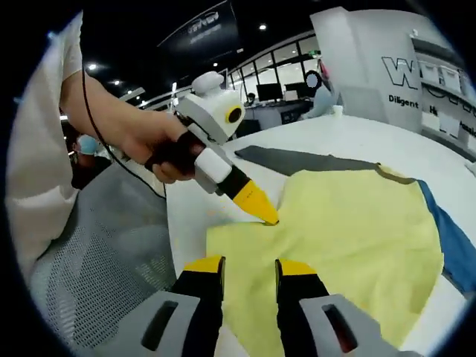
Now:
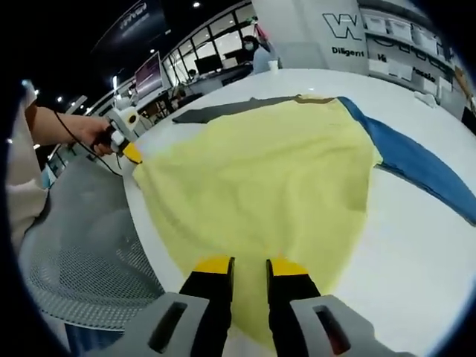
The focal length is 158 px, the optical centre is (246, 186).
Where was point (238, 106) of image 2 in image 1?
[313, 160]
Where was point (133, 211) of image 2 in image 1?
[177, 259]
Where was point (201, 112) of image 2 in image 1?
[268, 153]
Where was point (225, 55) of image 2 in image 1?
[286, 86]
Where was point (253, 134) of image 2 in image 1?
[333, 213]
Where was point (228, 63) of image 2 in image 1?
[289, 95]
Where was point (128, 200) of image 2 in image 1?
[171, 239]
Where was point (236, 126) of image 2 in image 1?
[312, 191]
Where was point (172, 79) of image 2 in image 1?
hidden
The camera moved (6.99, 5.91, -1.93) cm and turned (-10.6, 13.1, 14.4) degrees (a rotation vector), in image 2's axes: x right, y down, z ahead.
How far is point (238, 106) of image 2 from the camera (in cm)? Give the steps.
Same point in image 1: (313, 160)
Lens distortion: too large to triangulate
Estimated depth ≈ 40.2 cm
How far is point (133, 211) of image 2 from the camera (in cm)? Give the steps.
Same point in image 1: (177, 259)
Lens distortion: too large to triangulate
Estimated depth ≈ 21.8 cm
